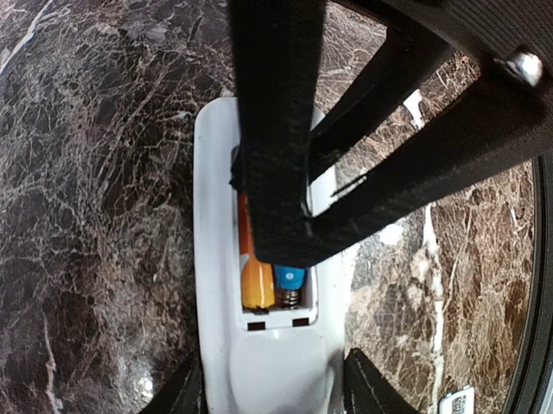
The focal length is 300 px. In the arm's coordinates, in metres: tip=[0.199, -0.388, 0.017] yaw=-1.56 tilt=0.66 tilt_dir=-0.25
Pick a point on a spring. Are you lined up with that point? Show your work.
Spring: at (290, 297)
Going straight down, the gripper lands at: (276, 365)
Offset right in the image ≈ 0.003 m
Offset up in the image ≈ 0.025 m
Image right, in the arm's axes = (cos(yaw), sin(yaw)) = (cos(-1.56), sin(-1.56)) = (0.011, -1.000)
Image up, in the arm's axes = (-sin(yaw), cos(yaw)) = (1.000, 0.011)
Move = offset right × image right + offset up × image up = 0.003 × (0.011, -1.000) + 0.025 × (1.000, 0.011) = (0.025, -0.003) m
Goal = tip + move = (0.199, -0.388) + (0.025, -0.003) = (0.224, -0.391) m
Distance to move = √(0.025² + (-0.003)²) = 0.025 m
Lined up (within 0.02 m)? 0.025 ≥ 0.02, so no
